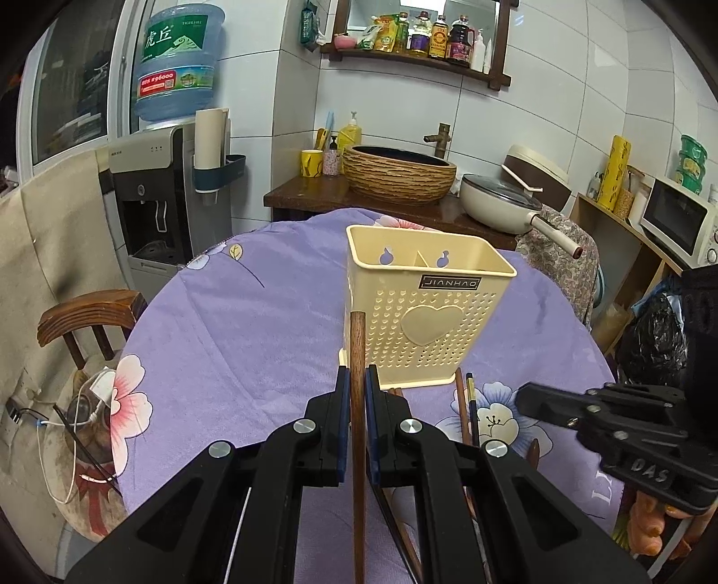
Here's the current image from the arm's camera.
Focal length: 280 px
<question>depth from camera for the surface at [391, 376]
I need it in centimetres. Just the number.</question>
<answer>27.9</answer>
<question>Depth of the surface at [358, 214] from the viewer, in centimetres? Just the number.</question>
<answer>60.5</answer>
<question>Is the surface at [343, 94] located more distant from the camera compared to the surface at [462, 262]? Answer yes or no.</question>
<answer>yes</answer>
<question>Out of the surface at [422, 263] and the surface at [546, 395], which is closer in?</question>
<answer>surface at [546, 395]</answer>
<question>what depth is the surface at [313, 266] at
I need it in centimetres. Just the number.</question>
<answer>45.1</answer>
